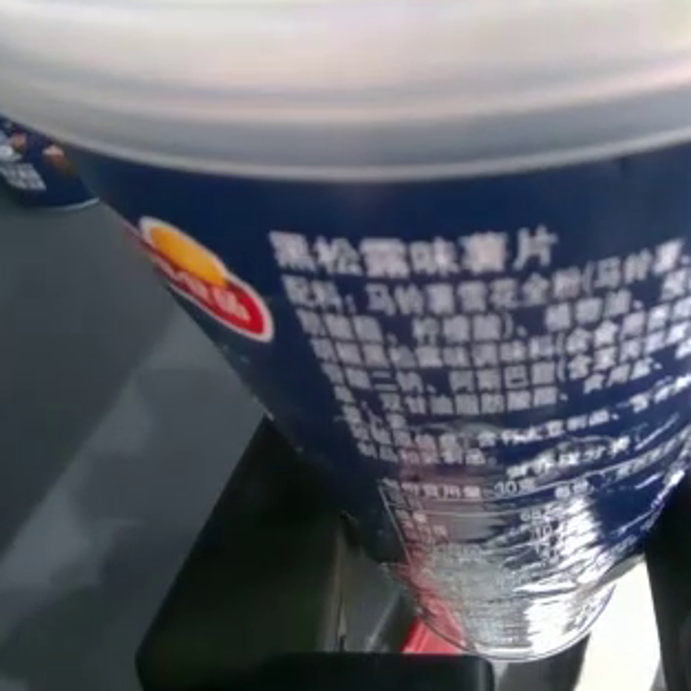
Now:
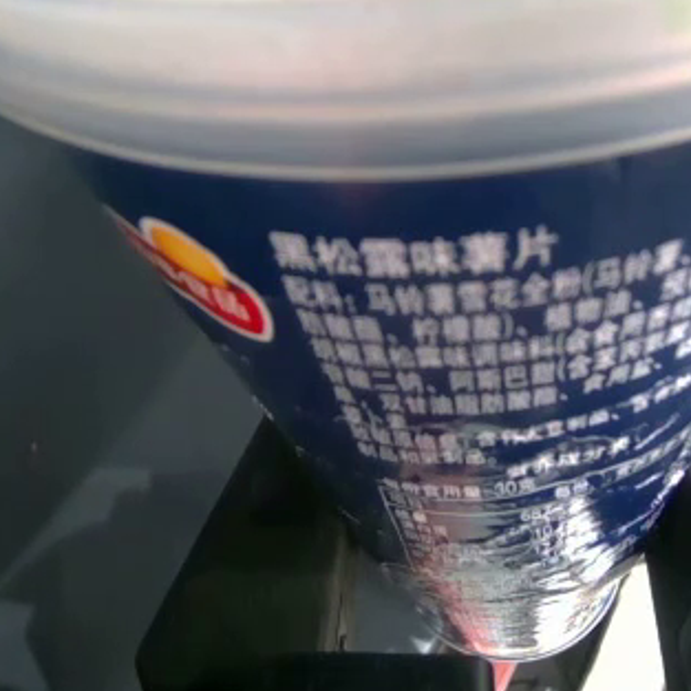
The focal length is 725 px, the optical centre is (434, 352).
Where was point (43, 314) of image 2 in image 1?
out of view
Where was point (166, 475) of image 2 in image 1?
[85, 551]
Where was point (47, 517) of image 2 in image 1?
out of view
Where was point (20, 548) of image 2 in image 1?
out of view
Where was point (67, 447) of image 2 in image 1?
out of view
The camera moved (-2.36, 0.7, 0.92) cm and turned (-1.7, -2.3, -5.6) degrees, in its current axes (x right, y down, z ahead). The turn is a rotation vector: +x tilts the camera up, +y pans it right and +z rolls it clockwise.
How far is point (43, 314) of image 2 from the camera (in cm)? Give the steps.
Match in image 1: out of view, so can't triangulate
Depth by eye: about 24.7 cm
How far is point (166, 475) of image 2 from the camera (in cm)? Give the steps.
Match in image 1: (85, 551)
Lens distortion: small
With the camera's turn undone = (85, 551) rotated by (1.7, 2.3, 5.6) degrees = (106, 492)
Shift in x = 106 - 166 = -60 px
Pixels from centre = 106 - 434 = -328 px
Depth = (focal length * move right - pixels from centre * move ahead) / shift = (725 * (-2.36) - (-328) * 0.92) / (-60) = (-1711 - (-301.76)) / (-60) = -1409.24 / (-60) = 23.5 cm
